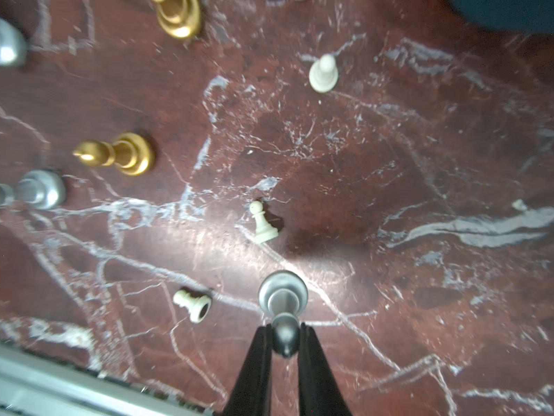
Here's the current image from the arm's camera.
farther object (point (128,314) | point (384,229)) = Point (128,314).
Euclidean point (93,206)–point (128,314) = 3.1 inches.
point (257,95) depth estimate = 5.5 inches.
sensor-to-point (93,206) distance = 6.6 inches.
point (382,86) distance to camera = 5.2 inches.
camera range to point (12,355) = 7.9 inches.
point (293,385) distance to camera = 6.8 inches.
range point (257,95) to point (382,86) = 2.9 inches.
